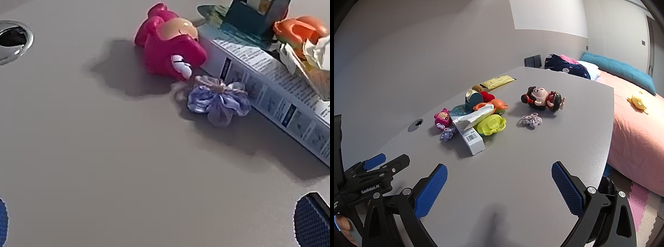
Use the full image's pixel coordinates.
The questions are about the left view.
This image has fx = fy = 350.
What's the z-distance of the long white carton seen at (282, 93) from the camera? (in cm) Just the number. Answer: 21.9
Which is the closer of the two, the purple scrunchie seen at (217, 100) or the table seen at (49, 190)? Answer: table
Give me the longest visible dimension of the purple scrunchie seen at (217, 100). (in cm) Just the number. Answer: 4.4
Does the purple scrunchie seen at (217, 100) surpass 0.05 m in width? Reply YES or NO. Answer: NO
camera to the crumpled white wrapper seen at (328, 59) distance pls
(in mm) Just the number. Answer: 204
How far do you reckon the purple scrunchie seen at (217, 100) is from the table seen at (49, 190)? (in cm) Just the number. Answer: 11.6
